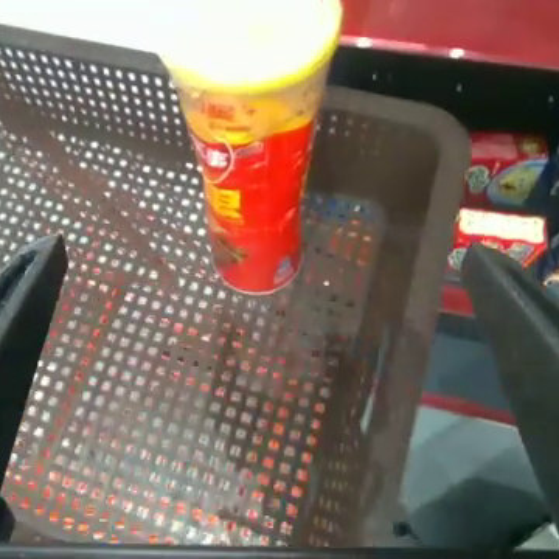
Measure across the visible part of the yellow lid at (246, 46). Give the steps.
Real size: about 6.2 cm
Endpoints: (162, 46), (334, 46)
Size in the image = 334 - 162 = 172 px
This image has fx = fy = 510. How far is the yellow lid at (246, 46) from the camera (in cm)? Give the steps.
Distance = focal length * real size / size in the image = 510 * 6.2 / 172 = 18.4 cm
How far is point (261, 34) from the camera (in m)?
0.183
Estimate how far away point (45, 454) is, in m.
0.343
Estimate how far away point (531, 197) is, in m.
0.595
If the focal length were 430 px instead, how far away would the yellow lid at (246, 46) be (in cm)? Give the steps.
Distance = focal length * real size / size in the image = 430 * 6.2 / 172 = 15.5 cm
